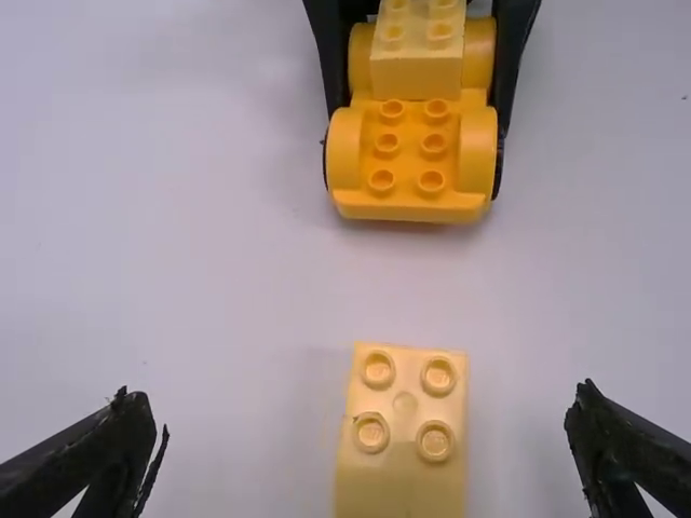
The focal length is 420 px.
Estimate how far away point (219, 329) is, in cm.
14.9
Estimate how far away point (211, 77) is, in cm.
21.5
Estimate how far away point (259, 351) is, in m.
0.143
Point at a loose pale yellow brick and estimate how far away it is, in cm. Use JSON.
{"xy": [402, 454], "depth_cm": 10.5}
